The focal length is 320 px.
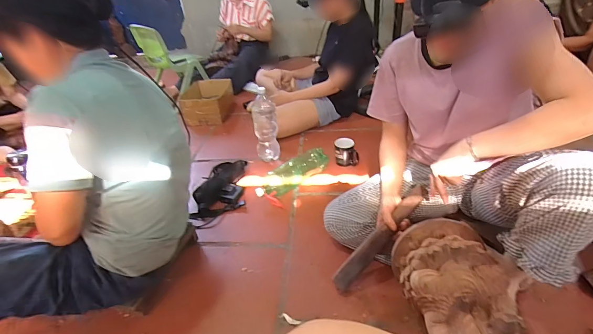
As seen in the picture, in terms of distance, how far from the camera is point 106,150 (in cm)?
65.5

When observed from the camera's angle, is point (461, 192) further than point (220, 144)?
No

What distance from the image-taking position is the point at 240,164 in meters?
1.34

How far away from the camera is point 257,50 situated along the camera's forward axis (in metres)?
2.36

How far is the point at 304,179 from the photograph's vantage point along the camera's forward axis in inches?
51.03

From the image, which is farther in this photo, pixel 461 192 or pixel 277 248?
pixel 277 248

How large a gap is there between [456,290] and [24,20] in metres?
1.02

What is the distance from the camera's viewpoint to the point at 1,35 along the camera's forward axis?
2.057ft

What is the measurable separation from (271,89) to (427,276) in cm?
145.0

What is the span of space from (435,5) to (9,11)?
31.90 inches

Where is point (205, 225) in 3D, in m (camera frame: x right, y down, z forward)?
(-0.323, 0.209, 1.127)

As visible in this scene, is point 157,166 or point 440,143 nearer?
point 157,166

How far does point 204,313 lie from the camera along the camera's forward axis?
33.78 inches

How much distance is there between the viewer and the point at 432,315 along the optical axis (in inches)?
25.79

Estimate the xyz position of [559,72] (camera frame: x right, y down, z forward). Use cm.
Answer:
(50.9, -18.4, 61.2)

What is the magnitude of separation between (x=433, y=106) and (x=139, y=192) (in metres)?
0.76

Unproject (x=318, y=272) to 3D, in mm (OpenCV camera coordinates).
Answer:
(65, 308, 921)

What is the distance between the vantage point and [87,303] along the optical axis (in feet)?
2.46

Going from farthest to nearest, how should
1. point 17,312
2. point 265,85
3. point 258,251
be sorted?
point 265,85, point 258,251, point 17,312

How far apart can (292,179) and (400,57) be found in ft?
2.08

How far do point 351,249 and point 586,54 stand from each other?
1.31 m

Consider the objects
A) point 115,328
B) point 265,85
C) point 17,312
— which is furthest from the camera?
point 265,85

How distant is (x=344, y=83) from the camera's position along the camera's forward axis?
5.367ft
